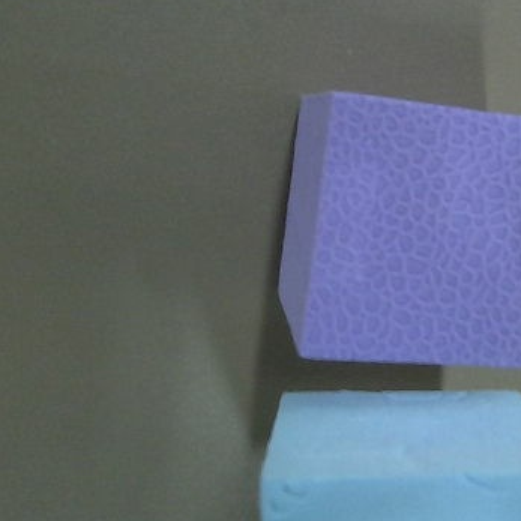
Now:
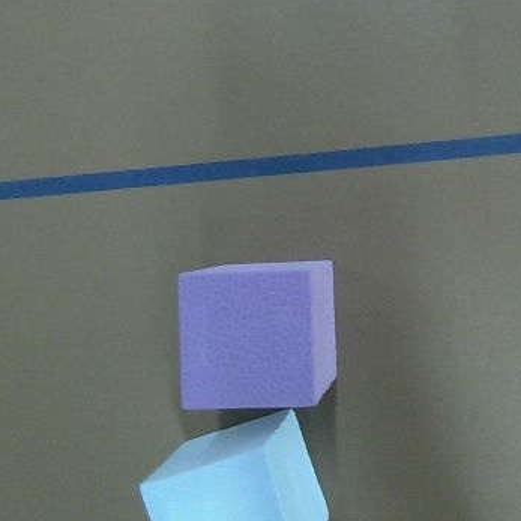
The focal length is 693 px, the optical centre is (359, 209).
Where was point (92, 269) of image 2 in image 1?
[48, 63]
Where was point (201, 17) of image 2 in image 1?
out of view
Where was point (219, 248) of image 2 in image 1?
[306, 67]
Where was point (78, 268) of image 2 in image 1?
[19, 55]
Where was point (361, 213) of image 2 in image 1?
out of view
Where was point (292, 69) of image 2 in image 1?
out of view
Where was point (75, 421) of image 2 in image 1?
out of view
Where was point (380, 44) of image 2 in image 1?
out of view
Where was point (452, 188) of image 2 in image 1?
out of view
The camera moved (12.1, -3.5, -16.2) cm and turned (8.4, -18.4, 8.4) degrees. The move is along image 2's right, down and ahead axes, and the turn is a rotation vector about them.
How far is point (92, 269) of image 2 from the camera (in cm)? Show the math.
In image 1: (48, 63)
Lens distortion: small
Corrected for the turn = (48, 63) rotated by (-8.4, 18.4, -8.4) degrees = (283, 202)
Shift in x = 283 - 92 = 191 px
Pixels from centre = 283 - 359 = -76 px
Depth = (focal length × move right - pixels from centre × move ahead) / shift = (693 × 12.1 - (-76) × (-16.2)) / 191 = (8385.3 - 1231.2) / 191 = 7154.1 / 191 = 37.5 cm
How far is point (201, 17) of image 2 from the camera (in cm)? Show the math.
In image 1: out of view, so can't triangulate
Estimated depth ≈ 36.7 cm
